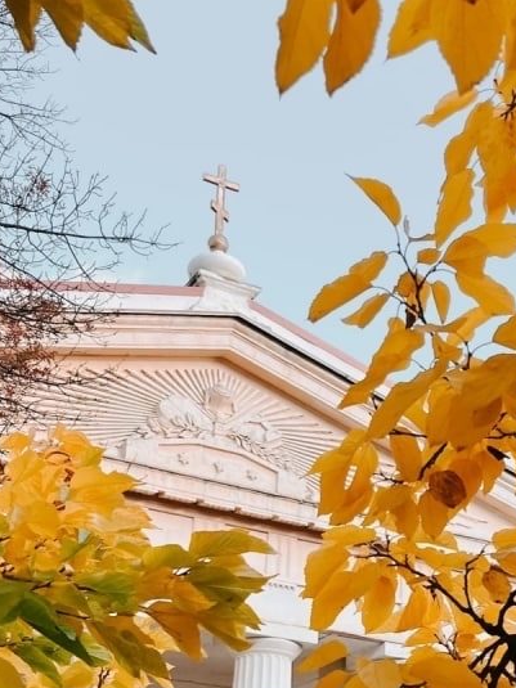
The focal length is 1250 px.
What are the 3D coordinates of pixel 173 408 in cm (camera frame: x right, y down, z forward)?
(-114, 88, 1702)

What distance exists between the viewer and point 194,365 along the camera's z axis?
17427 mm

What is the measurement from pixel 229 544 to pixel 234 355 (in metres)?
15.8

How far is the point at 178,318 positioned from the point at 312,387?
2199 mm

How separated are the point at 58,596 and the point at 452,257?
25.9 inches

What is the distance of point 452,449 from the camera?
5.62ft

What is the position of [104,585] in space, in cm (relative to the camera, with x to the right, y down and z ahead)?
(-20, 31, 160)

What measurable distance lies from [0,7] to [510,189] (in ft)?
21.3

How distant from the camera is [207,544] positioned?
1.68 metres

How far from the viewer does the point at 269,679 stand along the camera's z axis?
1652 cm

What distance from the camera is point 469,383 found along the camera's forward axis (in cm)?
137

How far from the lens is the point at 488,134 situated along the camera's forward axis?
5.29ft

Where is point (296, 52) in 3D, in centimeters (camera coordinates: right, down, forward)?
(3, -18, 81)

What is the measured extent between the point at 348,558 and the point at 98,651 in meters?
0.39

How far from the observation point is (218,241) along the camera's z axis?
19.7 m

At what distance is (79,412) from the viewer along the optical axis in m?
16.1

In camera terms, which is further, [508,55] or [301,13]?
[508,55]

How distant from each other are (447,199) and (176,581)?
2.05 feet

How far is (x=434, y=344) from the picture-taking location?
165cm
